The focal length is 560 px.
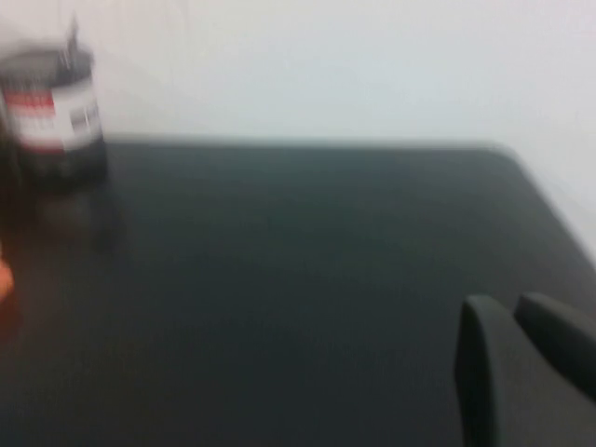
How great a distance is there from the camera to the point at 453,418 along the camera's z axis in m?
0.311

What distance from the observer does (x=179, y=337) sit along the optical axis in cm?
35.3

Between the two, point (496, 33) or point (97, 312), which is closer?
point (97, 312)

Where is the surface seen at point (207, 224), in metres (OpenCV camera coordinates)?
(-0.069, -0.004, 0.466)

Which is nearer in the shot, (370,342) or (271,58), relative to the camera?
(370,342)

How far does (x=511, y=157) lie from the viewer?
61.6cm

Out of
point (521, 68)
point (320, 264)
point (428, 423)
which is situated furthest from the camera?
point (521, 68)

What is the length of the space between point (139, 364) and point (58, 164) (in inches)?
10.84

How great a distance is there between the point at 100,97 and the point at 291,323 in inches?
14.47

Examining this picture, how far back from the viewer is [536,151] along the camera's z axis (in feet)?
2.035

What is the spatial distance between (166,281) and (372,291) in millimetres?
148

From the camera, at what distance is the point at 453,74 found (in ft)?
1.888

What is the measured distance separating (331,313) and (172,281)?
115 millimetres

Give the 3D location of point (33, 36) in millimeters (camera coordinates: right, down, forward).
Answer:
(-257, -194, 568)

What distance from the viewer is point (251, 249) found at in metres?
0.441

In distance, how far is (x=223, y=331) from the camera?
360 mm

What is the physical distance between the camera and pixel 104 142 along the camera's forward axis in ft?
1.936
